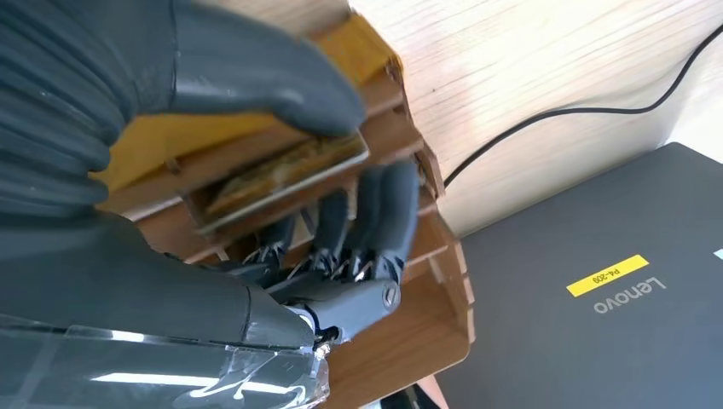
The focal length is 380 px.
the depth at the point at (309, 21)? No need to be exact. Close to 21 cm.
